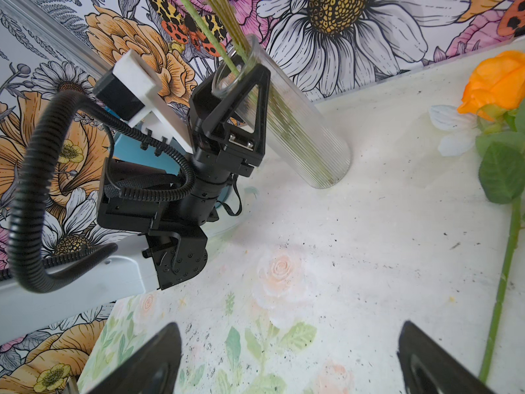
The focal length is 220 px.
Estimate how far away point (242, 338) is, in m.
0.327
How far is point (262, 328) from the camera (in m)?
0.315
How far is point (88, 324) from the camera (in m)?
0.600
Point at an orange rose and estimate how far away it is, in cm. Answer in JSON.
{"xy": [501, 82], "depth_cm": 22.5}
